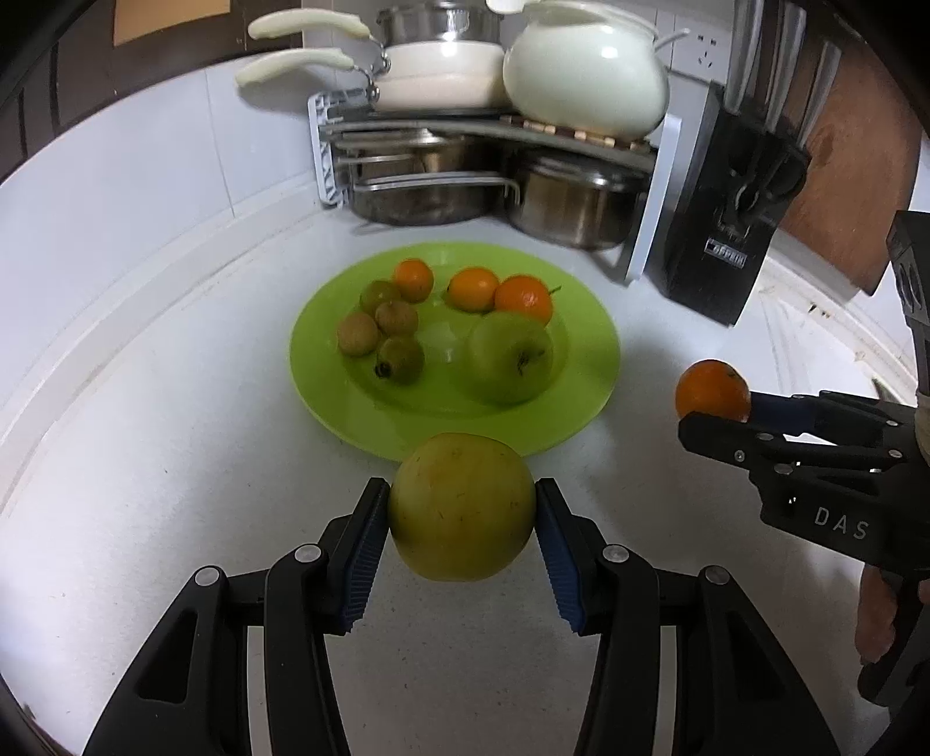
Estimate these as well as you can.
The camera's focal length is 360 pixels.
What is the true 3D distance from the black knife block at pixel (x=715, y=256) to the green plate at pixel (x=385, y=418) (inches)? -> About 12.2 in.
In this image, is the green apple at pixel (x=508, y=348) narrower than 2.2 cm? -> No.
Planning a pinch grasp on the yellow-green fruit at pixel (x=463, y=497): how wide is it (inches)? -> About 1.8 in.
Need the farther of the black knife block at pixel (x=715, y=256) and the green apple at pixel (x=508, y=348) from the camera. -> The black knife block.
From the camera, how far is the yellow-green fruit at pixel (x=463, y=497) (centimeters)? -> About 9.8 cm.
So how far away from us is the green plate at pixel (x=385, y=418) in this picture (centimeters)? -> About 18.9 cm.
